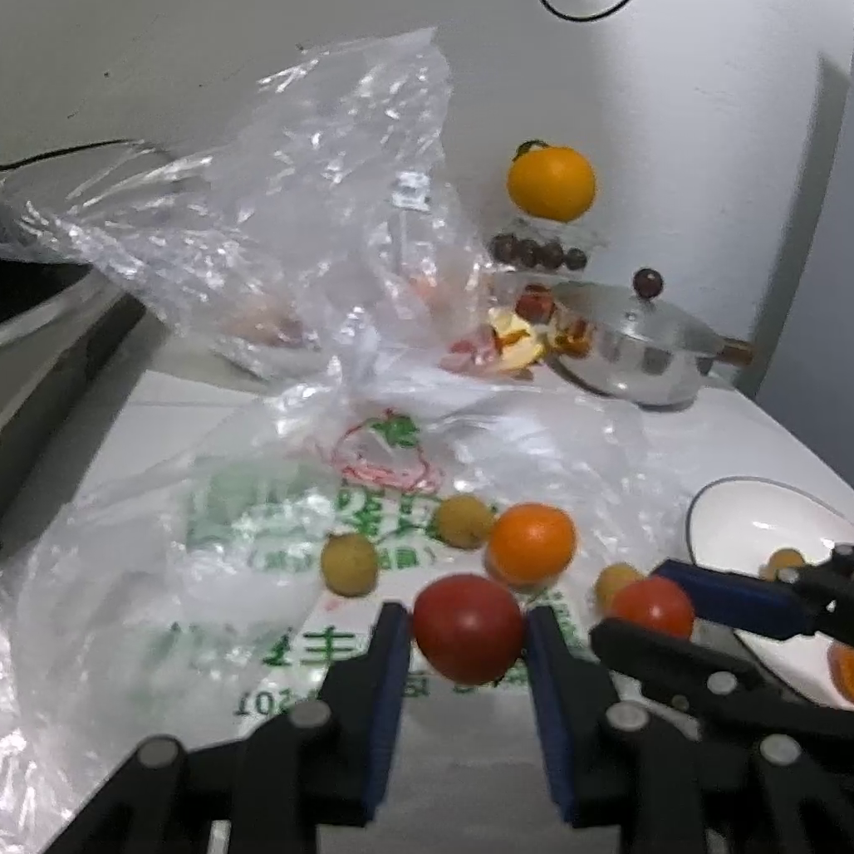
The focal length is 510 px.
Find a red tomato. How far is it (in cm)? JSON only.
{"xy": [468, 640], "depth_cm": 11.0}
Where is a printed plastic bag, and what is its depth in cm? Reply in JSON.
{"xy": [269, 539], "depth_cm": 22.2}
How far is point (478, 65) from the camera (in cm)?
43.6
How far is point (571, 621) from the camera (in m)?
0.217
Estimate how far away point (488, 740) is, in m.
0.167
